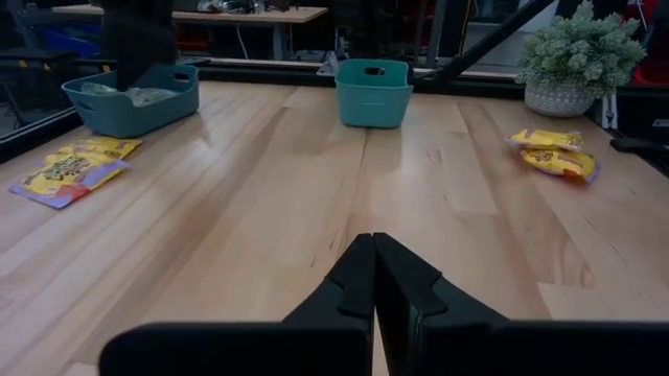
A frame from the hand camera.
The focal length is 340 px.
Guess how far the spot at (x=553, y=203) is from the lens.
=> 322 millimeters
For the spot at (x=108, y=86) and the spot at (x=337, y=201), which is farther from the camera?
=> the spot at (x=108, y=86)
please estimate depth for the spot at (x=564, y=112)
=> 494 millimeters
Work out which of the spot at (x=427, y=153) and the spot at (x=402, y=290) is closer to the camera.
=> the spot at (x=402, y=290)
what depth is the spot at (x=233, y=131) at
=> 450 millimeters
